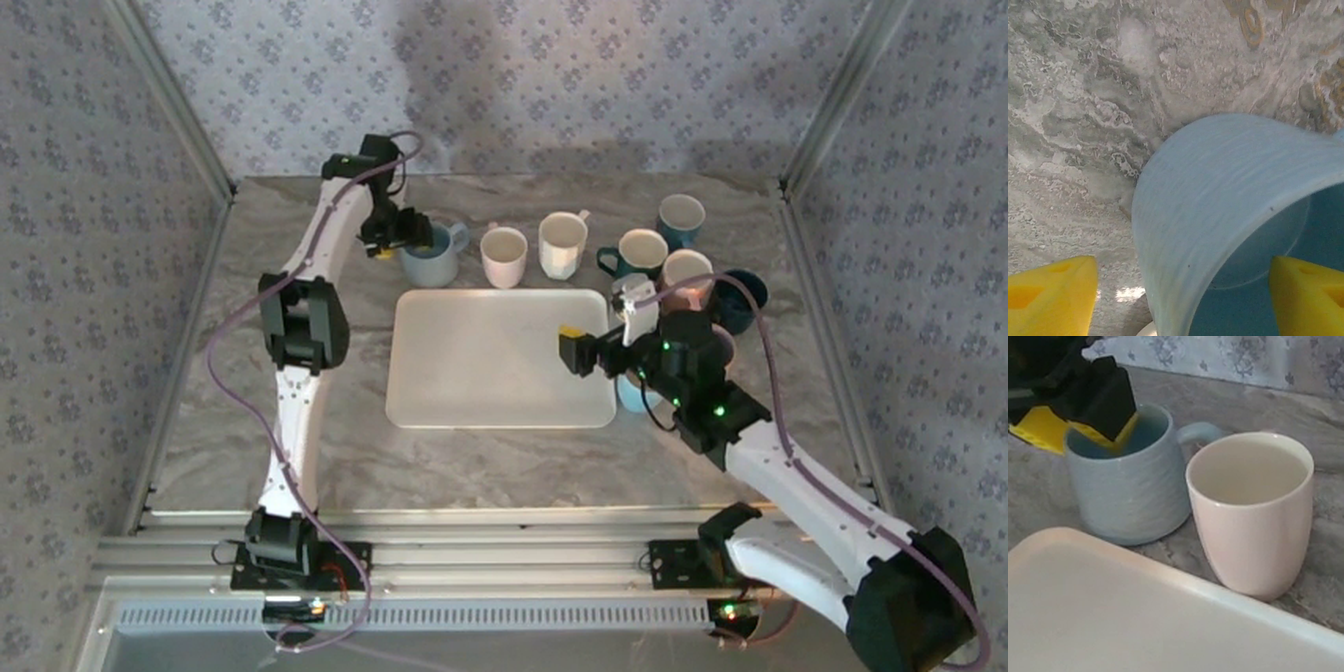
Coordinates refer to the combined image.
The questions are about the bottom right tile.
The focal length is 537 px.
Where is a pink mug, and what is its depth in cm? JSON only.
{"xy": [1249, 510], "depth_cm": 31.5}
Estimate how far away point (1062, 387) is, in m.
0.384
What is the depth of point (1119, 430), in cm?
42.8
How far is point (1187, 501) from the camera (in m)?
0.458
